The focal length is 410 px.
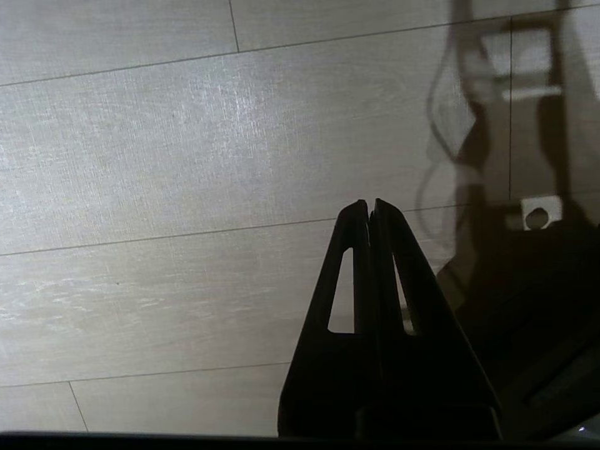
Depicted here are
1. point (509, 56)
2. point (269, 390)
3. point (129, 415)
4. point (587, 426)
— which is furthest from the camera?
point (129, 415)

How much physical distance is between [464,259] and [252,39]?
0.351 meters

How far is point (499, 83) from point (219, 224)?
0.356 m

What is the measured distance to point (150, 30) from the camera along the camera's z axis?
45.0 centimetres

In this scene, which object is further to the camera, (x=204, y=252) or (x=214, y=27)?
(x=204, y=252)

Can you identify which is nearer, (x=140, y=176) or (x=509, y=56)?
(x=509, y=56)

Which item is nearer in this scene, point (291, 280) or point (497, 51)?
point (497, 51)

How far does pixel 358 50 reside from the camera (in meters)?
0.431

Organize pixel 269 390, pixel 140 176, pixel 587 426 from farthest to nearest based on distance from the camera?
pixel 269 390 > pixel 140 176 > pixel 587 426

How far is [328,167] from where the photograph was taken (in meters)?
0.473

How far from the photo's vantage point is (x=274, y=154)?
47.5 cm

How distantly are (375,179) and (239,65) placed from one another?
196mm

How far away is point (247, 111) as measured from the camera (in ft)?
1.522

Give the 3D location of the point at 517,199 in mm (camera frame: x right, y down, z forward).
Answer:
(255, -31, 458)

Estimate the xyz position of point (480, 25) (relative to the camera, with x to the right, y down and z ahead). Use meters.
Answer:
(0.188, -0.206, 0.409)

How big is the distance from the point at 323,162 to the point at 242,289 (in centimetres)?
19.5

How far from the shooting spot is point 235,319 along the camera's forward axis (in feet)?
1.793

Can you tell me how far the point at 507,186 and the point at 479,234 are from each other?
64 millimetres

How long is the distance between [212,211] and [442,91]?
298 mm

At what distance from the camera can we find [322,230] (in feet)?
1.624

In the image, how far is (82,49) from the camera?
0.465 meters

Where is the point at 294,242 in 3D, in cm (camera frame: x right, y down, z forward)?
(-0.6, 2.2, 50.4)

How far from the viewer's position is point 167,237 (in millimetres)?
521
